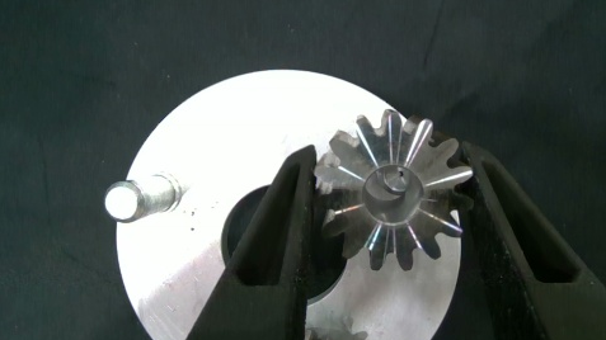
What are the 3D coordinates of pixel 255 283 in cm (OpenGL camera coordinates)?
(-0.9, -2.3, -8.3)

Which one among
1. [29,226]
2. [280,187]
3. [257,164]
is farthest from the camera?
[29,226]

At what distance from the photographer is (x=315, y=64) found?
16.0 centimetres

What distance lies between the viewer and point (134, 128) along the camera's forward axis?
0.571ft

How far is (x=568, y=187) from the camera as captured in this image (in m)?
0.148

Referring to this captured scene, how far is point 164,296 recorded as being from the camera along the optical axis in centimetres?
17.0

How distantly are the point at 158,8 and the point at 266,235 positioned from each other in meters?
0.119

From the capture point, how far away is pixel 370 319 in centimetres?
15.9

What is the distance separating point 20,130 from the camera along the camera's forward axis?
7.17 inches

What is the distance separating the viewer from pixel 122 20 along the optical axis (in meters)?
0.170

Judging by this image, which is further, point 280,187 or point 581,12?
point 581,12

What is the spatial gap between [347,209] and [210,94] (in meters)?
0.080

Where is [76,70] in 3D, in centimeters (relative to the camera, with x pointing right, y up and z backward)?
(-8.9, 4.0, -17.6)

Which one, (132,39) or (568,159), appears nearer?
(568,159)

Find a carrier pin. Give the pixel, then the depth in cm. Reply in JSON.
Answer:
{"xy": [140, 197], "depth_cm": 13.9}

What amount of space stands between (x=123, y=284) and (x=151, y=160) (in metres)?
0.058

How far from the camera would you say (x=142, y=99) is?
0.565 feet

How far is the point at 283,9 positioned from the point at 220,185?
72 millimetres
